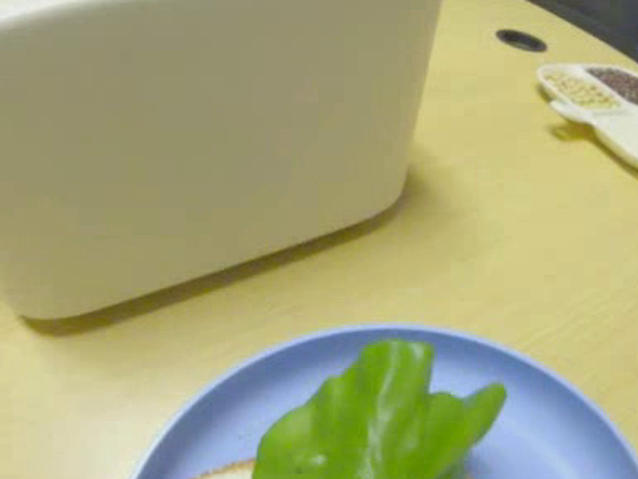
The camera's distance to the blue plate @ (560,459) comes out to 18.9 cm.
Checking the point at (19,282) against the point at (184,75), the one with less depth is the point at (184,75).
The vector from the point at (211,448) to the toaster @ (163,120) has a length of 13.8 cm.
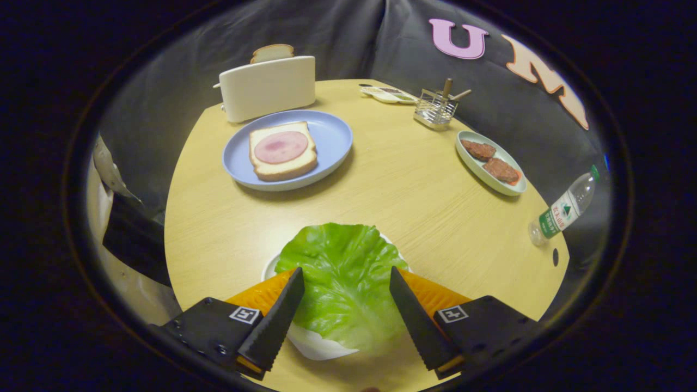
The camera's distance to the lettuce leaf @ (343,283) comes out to 13.7 cm.
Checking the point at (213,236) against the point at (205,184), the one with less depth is the point at (213,236).
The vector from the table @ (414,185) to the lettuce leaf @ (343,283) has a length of 19.5 cm.
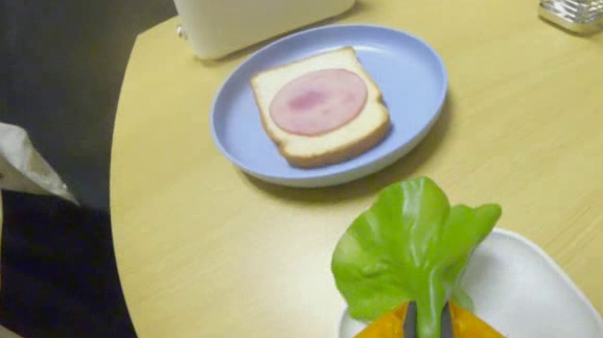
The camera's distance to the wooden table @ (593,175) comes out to 19.7 cm.
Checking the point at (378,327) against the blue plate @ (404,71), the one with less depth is the point at (378,327).
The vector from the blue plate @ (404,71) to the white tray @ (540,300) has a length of 25.5 cm.
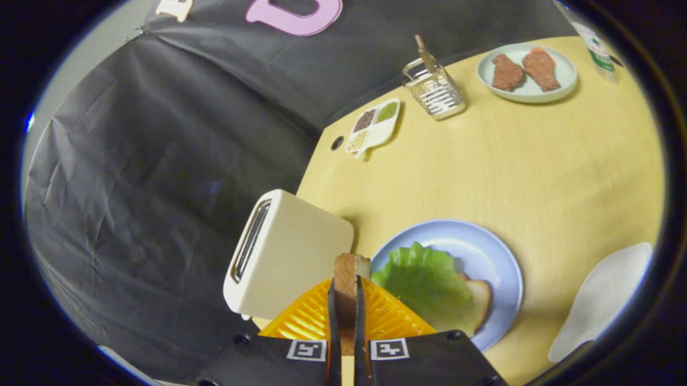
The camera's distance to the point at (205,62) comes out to 66.3 cm.
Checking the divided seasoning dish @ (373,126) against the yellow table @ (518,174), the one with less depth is the yellow table.
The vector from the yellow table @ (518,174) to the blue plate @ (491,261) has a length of 12.9 cm.
